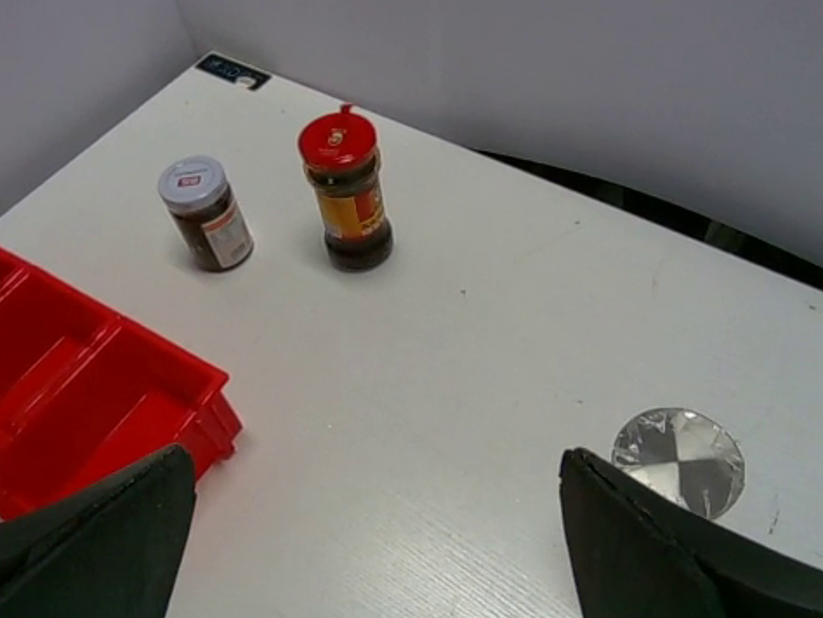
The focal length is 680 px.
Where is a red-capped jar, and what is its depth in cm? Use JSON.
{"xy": [337, 143], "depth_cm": 55.7}
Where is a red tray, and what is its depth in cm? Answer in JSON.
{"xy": [16, 384], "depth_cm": 62.7}
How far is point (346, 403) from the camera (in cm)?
58.5
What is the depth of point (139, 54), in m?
0.843
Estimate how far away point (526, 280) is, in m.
0.635
